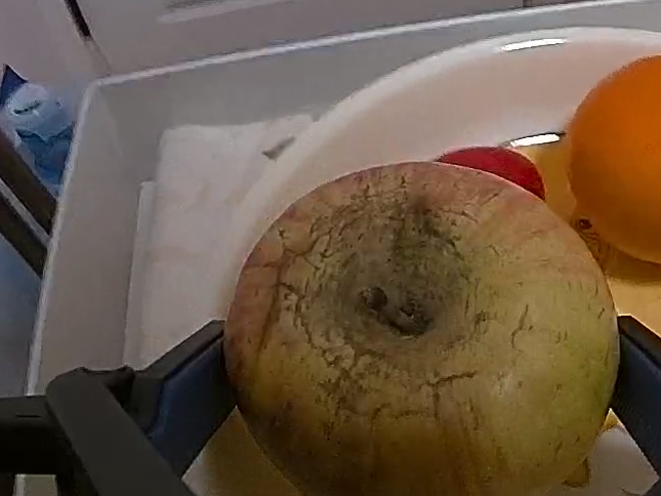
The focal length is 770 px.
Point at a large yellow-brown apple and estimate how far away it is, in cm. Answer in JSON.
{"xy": [423, 347], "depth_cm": 11.4}
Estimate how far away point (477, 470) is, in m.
0.110
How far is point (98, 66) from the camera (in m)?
1.246
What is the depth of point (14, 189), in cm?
38.3
